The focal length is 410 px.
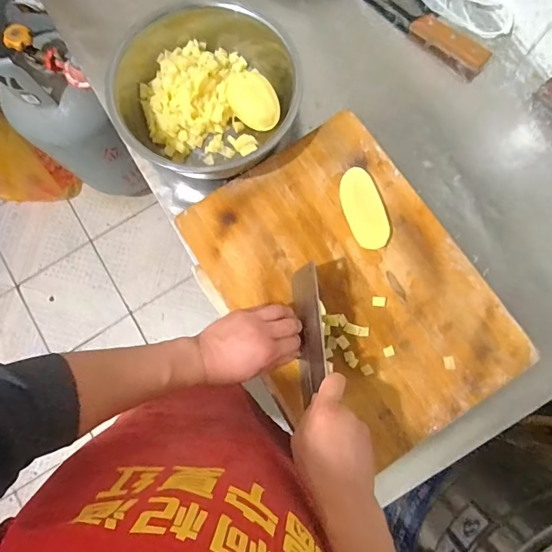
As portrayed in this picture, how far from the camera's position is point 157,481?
0.359 metres

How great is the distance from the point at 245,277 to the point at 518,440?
61.3 centimetres

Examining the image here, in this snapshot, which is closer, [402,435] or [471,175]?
[402,435]

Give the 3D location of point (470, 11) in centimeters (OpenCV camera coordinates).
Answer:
(29.7, -40.5, 62.3)

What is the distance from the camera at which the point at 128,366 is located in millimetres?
408

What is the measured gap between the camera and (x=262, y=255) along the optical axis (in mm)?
572

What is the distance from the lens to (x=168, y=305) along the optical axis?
1.404 metres

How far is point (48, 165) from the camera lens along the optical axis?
133.5 centimetres

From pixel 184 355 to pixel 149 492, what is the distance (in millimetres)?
145

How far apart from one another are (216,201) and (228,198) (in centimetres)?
1.8

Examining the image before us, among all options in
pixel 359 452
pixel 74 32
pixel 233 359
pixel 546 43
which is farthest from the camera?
pixel 74 32

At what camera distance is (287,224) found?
582 mm

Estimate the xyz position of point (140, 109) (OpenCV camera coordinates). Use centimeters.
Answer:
(-21.0, -25.7, 61.6)

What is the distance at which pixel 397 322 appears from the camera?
0.556 m

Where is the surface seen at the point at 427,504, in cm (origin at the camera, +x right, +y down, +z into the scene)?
(26.8, 40.4, 73.8)

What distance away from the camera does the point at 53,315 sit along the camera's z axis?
1418mm

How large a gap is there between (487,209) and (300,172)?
0.886ft

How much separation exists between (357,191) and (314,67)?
0.776 ft

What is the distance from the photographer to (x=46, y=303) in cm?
141.3

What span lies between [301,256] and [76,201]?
1.190 metres

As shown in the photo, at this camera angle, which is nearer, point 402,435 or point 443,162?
point 402,435

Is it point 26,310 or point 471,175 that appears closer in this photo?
point 471,175

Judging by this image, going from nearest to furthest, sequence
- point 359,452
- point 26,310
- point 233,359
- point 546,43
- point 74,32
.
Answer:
point 359,452 → point 233,359 → point 546,43 → point 74,32 → point 26,310
